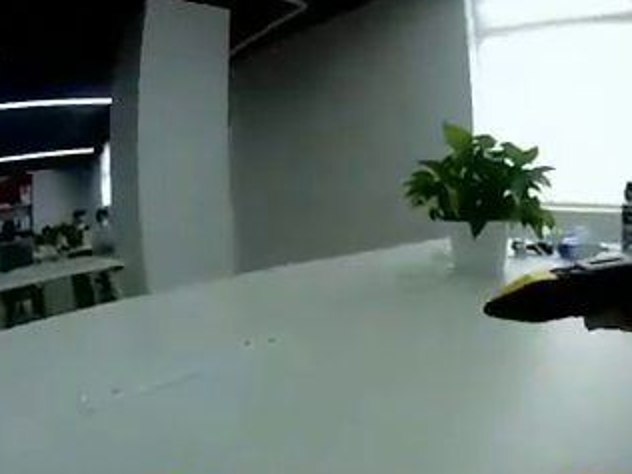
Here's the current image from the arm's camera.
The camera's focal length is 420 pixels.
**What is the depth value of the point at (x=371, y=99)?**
2.84 m.

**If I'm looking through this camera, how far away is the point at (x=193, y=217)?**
2.91 m.

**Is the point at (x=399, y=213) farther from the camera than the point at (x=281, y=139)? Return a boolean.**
False

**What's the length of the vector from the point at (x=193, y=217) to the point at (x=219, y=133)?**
0.65 m.

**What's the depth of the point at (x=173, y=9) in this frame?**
2.71 m.

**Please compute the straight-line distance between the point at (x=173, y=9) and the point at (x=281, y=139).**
1.43 m.

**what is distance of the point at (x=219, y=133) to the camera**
3.05 m.

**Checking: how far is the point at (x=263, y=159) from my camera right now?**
3.68 m.

